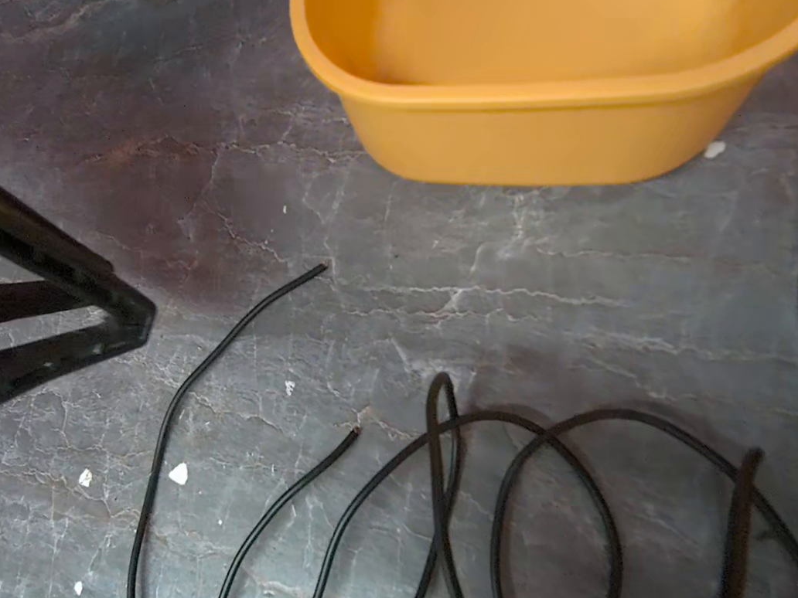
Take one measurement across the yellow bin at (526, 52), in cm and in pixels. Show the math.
True size ≈ 13.6 cm
Opposite edges: (301, 51), (792, 51)
Apparent size = 792 − 301 = 491 px
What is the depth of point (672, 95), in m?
0.14
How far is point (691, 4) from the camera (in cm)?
20.8
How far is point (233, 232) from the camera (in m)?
0.25
